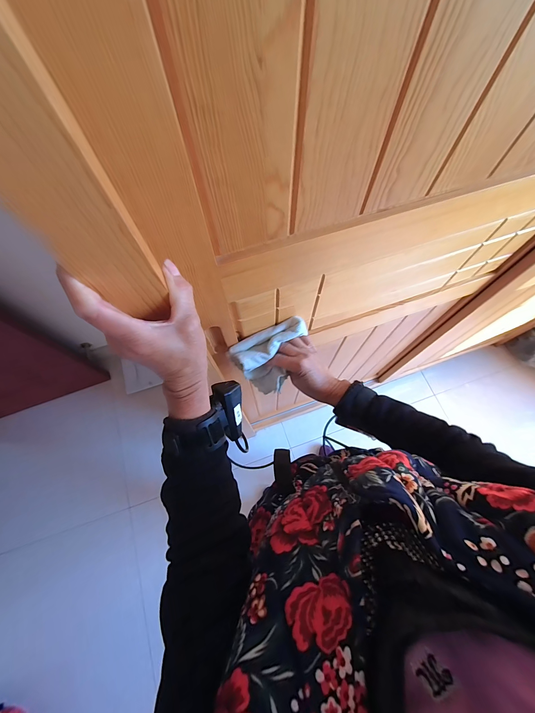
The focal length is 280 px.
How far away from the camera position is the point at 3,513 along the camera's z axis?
4.188ft

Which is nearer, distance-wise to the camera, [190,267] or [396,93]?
[396,93]

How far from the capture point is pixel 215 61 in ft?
0.53

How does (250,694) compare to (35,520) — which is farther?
(35,520)

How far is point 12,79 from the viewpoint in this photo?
9.9 cm

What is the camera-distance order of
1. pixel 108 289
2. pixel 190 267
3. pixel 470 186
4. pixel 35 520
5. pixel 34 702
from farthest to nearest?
1. pixel 35 520
2. pixel 34 702
3. pixel 470 186
4. pixel 190 267
5. pixel 108 289

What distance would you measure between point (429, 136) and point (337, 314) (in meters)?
0.31

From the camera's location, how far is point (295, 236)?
1.040 ft

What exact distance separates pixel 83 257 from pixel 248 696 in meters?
0.27

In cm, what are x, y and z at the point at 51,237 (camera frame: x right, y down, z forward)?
(-12.0, -6.6, 15.5)

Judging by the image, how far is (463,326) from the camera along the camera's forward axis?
100.7cm

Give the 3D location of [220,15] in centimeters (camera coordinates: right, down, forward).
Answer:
(-2.4, -17.8, 14.6)

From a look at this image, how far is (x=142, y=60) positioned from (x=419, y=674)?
36.2 centimetres

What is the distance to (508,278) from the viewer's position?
25.58 inches

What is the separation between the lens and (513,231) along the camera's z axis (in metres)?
0.48

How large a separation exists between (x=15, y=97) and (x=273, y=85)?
0.484 feet

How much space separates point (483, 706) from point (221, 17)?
36.5 centimetres

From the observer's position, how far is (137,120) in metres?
0.17

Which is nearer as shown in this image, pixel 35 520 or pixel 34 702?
pixel 34 702

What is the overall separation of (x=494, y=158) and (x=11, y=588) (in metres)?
2.00

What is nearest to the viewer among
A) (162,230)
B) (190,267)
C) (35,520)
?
(162,230)

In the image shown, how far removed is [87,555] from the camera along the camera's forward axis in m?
1.31

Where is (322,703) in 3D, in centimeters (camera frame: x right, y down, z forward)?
(2.9, 18.0, 14.5)
